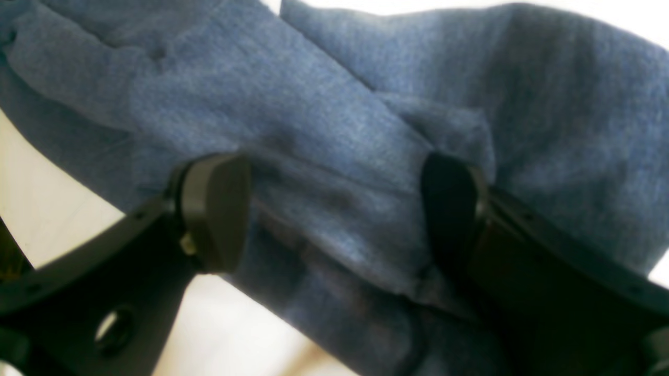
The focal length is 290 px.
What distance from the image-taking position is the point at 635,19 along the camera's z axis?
9.4 cm
